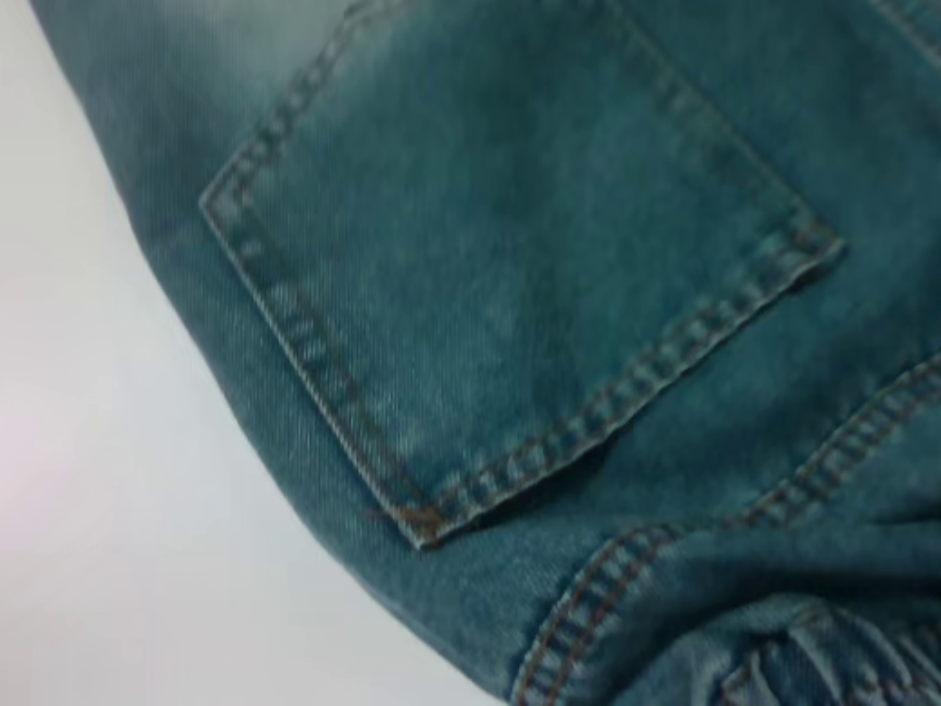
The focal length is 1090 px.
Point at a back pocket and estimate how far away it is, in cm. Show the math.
Location: (493, 225)
Opposite edges: (297, 371), (672, 66)
Size in pixels = √((672 - 297)² + (371 - 66)²) = 483 px
True size ≈ 11.6 cm
Distance from the camera = focal length · true size / size in pixels = 1090 · 11.6 / 483 = 26.2 cm
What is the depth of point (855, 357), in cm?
23.9
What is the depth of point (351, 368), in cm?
25.6
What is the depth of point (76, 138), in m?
0.298
